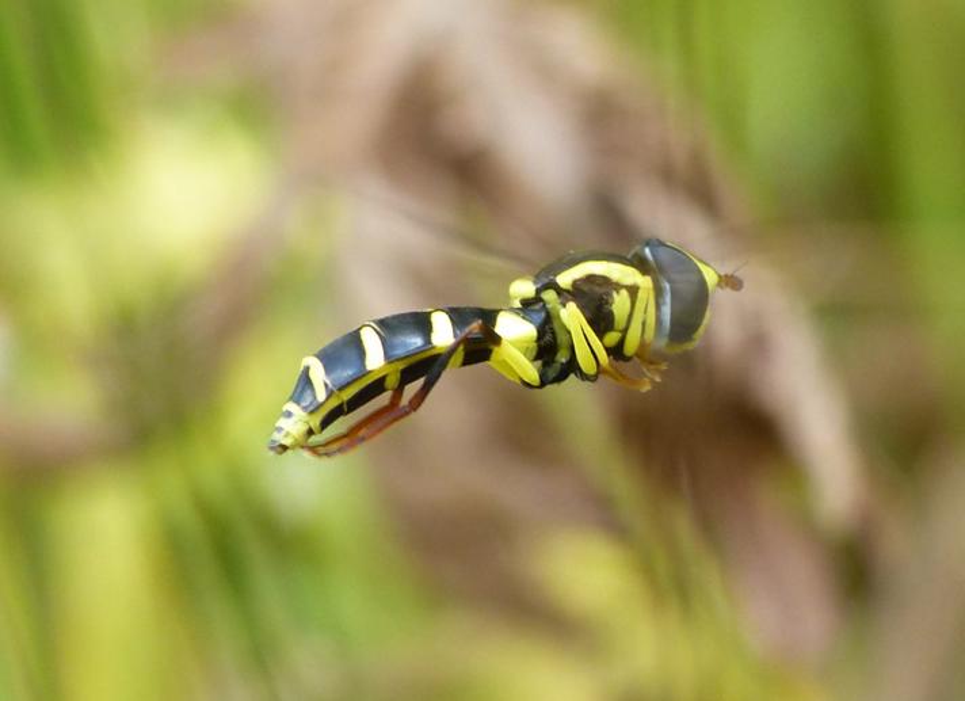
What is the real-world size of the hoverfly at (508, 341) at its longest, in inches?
0.5 in

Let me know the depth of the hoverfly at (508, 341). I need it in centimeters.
4.1 cm

